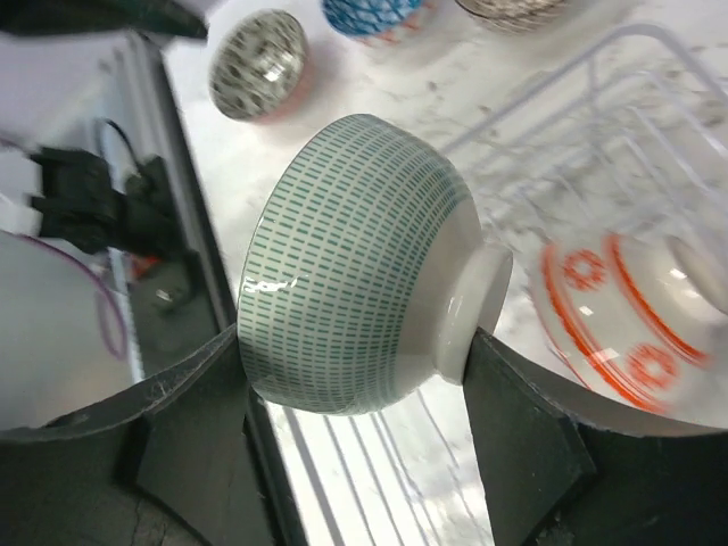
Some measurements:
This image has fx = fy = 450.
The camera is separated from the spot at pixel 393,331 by 126 millimetres.
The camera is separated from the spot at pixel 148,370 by 504 millimetres.
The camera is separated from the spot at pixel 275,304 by 120 millimetres.
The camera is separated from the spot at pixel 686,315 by 212 millimetres.
